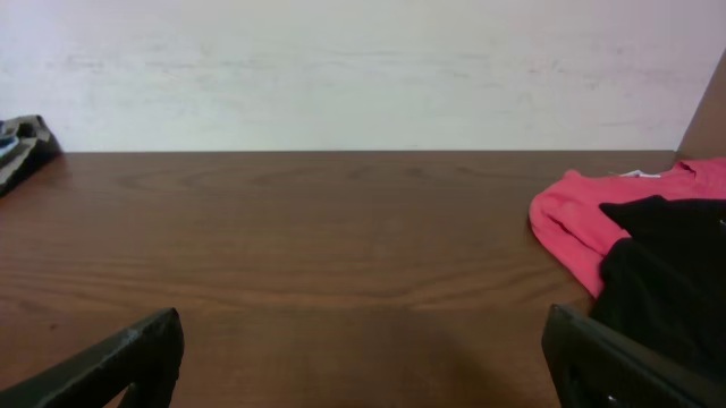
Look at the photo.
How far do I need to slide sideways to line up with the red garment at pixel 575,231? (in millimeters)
237 mm to the right

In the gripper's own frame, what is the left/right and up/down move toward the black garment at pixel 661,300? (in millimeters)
257 mm to the right and 134 mm down

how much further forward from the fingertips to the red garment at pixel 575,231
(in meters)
0.28 m

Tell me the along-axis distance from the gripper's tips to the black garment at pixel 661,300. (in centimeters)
18 cm

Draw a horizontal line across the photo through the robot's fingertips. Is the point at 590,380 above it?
no

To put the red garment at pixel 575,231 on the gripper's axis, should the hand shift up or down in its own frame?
down

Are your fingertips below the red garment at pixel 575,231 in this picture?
yes

